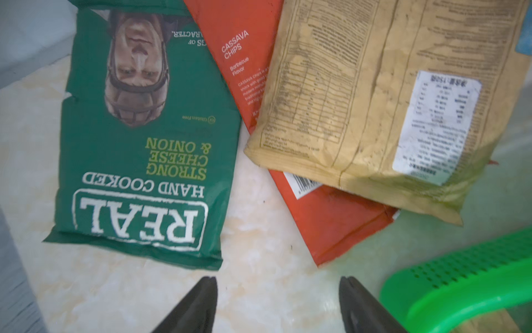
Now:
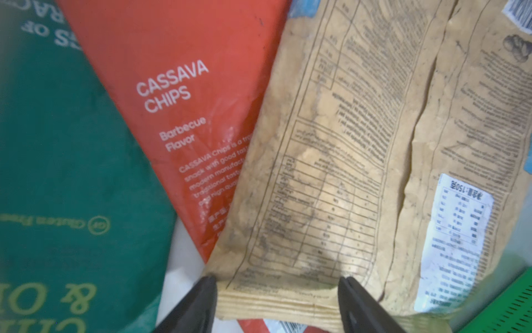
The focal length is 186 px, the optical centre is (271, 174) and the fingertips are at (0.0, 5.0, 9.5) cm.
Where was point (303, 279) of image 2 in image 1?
[299, 132]
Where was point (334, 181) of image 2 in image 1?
[312, 72]
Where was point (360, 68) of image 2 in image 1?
[327, 8]
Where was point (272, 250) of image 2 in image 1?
[280, 113]
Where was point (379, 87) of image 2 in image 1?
[343, 16]
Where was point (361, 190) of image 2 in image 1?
[335, 79]
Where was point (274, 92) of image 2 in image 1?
[278, 34]
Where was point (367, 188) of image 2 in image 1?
[341, 79]
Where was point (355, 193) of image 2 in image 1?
[330, 80]
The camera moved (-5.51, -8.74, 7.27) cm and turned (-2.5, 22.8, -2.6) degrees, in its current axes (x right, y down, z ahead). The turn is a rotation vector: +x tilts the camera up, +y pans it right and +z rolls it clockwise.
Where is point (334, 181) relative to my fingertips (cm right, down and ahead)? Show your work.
In image 1: (312, 72)
Lens distortion: small, but non-square pixels can throw off triangulation
Depth by eye ≈ 9.4 cm
Right of the camera = (x - centre x) * depth / focal length = (334 - 271) * 9.4 / 186 = 3.2 cm
Down from the camera = (y - centre y) * depth / focal length = (181 - 174) * 9.4 / 186 = 0.4 cm
Offset = (right, down, depth) - fingertips = (3.2, 0.4, 9.4) - (0.0, 5.0, 9.5) = (3.2, -4.6, -0.1) cm
Would the fingertips close on that exact spot? no
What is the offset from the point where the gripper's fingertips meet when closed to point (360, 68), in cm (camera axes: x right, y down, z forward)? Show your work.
In image 1: (327, 8)
Lens distortion: small
Corrected for the turn = (327, 8) rotated by (2.5, -22.8, 2.6) degrees = (260, 2)
Parallax in x = 260 - 360 = -100 px
Pixels from centre = 260 - 271 = -11 px
Depth = (focal length * move right - pixels from centre * move ahead) / parallax = (186 * (-5.51) - (-11) * 7.27) / (-100) = (-1024.86 - (-79.97)) / (-100) = -944.89 / (-100) = 9.4 cm
Right of the camera ≈ 4.5 cm
Down from the camera ≈ -5.0 cm
Offset = (right, down, depth) - fingertips = (4.5, -5.0, 9.4) - (0.0, 5.0, 9.5) = (4.5, -10.0, -0.1) cm
Would the fingertips close on that exact spot? no
